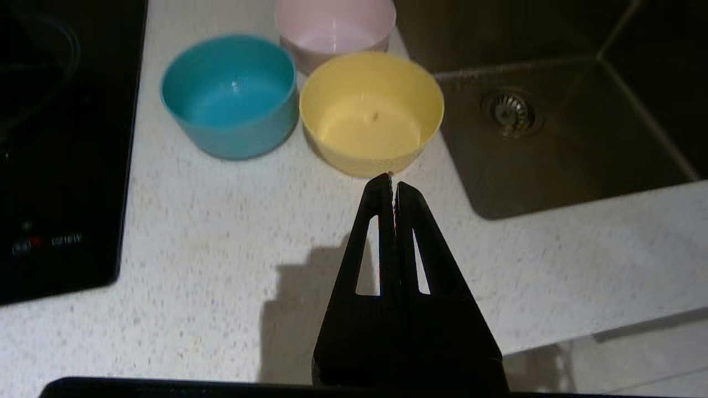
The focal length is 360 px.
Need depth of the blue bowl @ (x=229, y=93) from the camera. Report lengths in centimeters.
35.0
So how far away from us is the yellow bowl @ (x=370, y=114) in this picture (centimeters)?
34.8
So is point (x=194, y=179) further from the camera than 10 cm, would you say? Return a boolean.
True
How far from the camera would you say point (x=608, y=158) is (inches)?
13.3
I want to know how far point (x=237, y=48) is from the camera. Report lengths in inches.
13.0
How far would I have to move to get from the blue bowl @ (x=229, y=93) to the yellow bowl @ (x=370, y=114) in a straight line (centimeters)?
13.9
